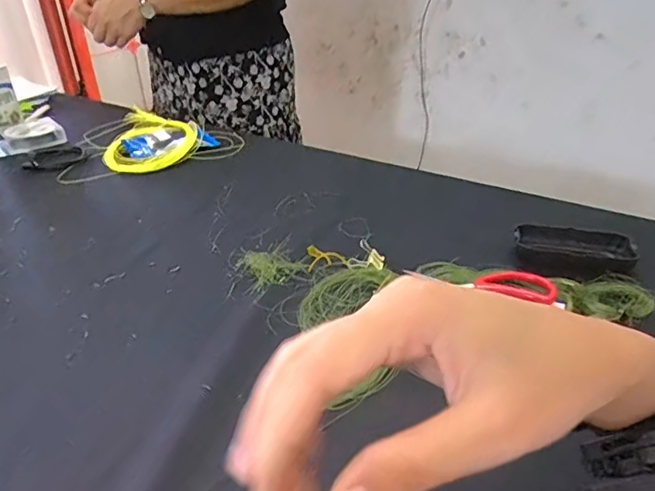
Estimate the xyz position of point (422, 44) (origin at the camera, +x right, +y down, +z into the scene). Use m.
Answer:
(0.234, -0.498, 1.268)

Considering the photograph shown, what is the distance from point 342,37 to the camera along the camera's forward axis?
1378 millimetres

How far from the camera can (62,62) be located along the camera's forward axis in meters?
2.288

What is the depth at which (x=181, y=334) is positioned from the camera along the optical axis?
44.8cm

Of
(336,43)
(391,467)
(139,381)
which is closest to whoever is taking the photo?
(391,467)

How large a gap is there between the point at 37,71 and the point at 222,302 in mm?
2268

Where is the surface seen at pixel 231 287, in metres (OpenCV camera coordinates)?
(-0.094, 0.041, 0.498)

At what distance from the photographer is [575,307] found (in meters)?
0.457

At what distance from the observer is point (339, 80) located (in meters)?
1.440

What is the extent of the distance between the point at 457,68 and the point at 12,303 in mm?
1067

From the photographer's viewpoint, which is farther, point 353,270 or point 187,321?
point 353,270

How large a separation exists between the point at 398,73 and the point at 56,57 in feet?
5.599

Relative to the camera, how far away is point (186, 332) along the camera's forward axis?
0.449 metres

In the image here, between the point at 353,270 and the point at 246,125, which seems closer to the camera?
the point at 353,270

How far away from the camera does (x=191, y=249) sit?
56.3 cm

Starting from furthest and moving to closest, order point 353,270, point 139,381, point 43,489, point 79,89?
point 79,89 > point 353,270 > point 139,381 > point 43,489

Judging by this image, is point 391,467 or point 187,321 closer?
point 391,467

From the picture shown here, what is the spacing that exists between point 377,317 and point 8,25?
2.543m

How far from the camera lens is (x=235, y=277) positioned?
20.20 inches

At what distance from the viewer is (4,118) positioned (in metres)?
0.876

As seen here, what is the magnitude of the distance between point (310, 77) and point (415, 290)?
1.397 meters

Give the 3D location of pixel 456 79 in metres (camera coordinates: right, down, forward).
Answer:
(0.311, -0.402, 1.237)

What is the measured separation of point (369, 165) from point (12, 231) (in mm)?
461
